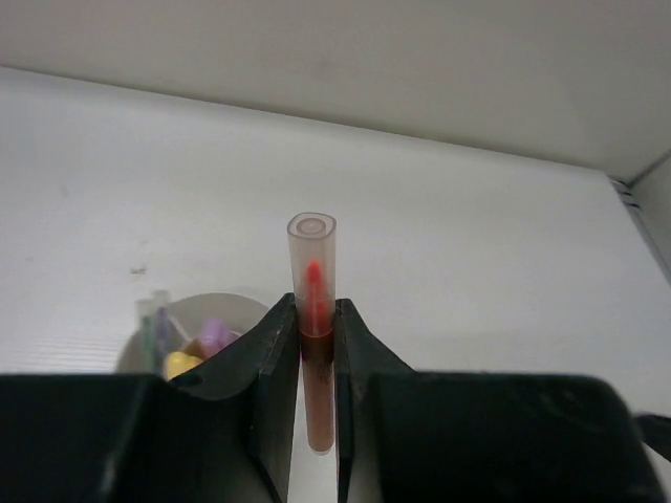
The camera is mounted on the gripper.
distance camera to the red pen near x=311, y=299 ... 12.5 centimeters
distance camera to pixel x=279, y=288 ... 47.1 centimeters
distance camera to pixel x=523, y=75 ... 60.5 centimeters
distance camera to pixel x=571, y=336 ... 55.6 centimeters
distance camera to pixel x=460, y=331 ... 51.0 centimeters
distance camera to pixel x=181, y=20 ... 49.6 centimeters
